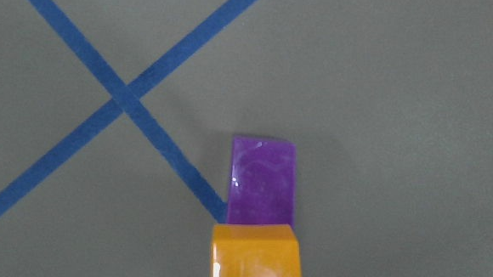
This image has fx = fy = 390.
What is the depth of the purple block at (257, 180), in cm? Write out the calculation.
True size ≈ 3.2 cm
Edge pixels: (229, 179), (294, 183)
Size in the image = √((294 − 229)² + (183 − 179)²) = 65 px
Depth = focal length × true size ÷ size in the image = 390 × 3.2 ÷ 65 = 19.2 cm
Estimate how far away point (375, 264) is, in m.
0.212
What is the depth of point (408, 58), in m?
0.208
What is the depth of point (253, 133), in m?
0.210
